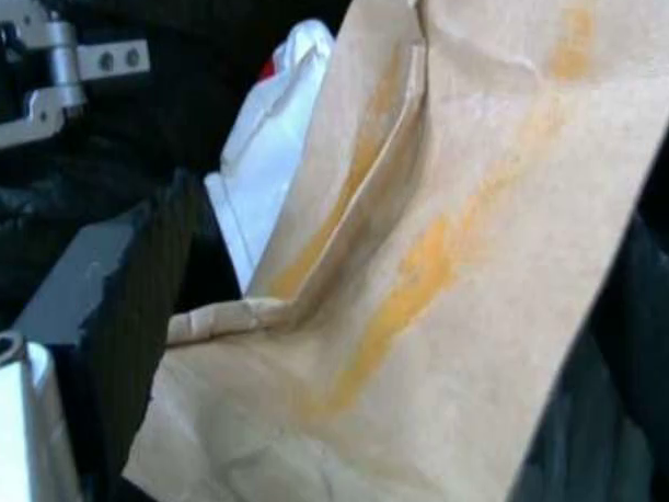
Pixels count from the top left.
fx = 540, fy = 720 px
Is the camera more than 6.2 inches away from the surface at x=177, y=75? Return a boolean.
True

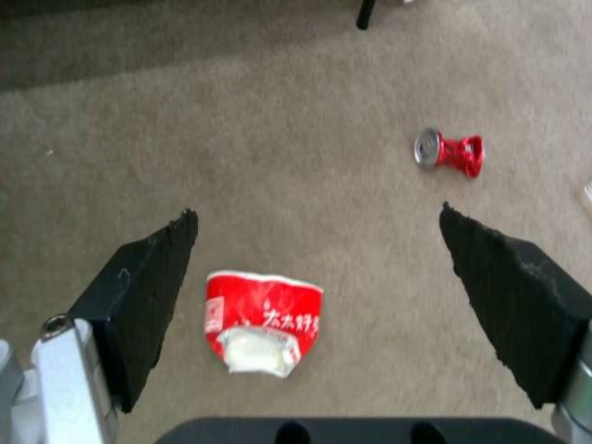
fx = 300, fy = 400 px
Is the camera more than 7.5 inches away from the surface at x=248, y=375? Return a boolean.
True

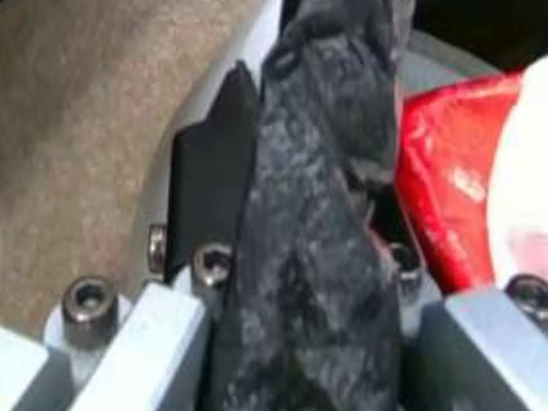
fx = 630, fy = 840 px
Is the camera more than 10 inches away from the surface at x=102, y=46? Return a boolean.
True

